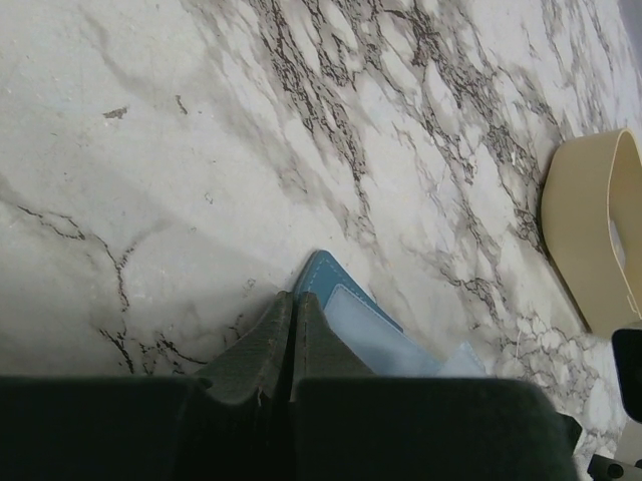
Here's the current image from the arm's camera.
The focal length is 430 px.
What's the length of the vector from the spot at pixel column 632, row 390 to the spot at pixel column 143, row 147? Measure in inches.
8.5 inches
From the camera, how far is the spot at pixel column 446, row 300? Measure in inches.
8.8 inches
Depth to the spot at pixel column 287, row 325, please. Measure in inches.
4.4 inches
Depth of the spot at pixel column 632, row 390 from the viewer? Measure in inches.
7.4 inches
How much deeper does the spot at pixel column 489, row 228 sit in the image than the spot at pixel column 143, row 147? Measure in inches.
5.2 inches
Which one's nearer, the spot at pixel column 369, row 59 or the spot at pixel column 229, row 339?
the spot at pixel column 229, row 339
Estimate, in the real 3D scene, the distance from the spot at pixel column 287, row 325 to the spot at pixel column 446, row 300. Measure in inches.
5.3 inches
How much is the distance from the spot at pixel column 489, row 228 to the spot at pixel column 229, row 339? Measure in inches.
6.9 inches
